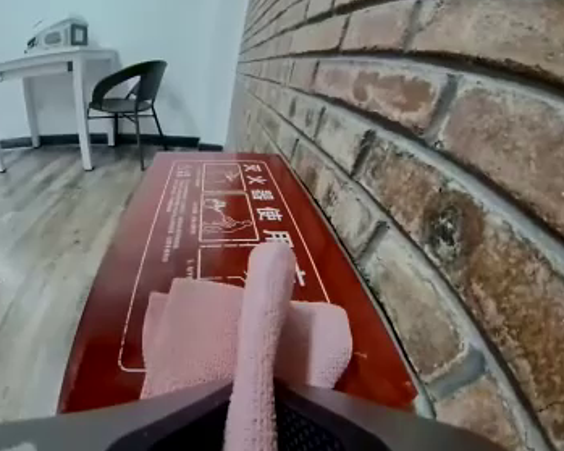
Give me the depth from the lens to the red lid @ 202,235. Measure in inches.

7.4 in

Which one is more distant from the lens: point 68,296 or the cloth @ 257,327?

point 68,296

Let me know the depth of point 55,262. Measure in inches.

27.6 in

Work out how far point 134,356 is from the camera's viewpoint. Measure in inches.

4.0 in

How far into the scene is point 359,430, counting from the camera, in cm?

5.6 cm

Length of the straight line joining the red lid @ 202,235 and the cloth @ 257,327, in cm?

11.1 cm

